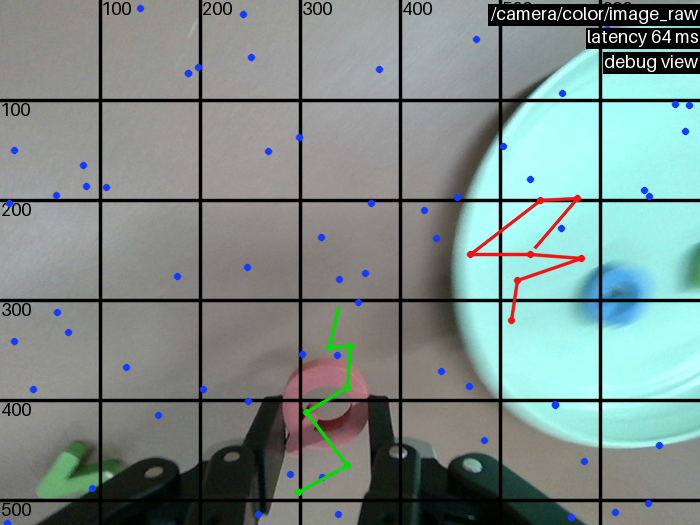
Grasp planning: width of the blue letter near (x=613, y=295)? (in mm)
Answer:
The physical width of the blue letter near (x=613, y=295) comes out to 33 millimeters.
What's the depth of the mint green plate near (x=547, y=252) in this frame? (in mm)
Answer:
Relative to the camera, the mint green plate near (x=547, y=252) sits at a depth of 208 millimeters.
